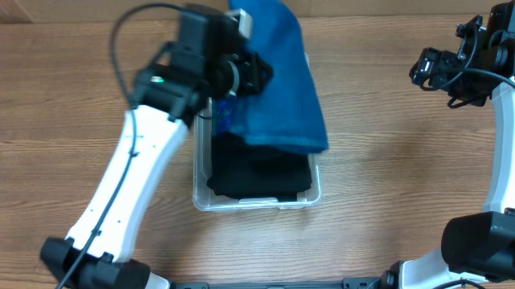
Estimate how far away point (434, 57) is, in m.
0.65
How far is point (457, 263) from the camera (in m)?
0.46
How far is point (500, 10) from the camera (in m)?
0.55
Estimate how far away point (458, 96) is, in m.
0.65
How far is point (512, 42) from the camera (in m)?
0.47
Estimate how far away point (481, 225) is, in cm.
42.4
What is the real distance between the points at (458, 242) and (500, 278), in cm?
7.1
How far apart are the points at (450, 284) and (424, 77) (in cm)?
35.1
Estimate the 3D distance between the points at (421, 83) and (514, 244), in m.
0.31
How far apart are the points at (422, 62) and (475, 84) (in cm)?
10.5
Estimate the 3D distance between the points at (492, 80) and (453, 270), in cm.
26.2
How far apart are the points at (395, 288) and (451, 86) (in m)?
0.38
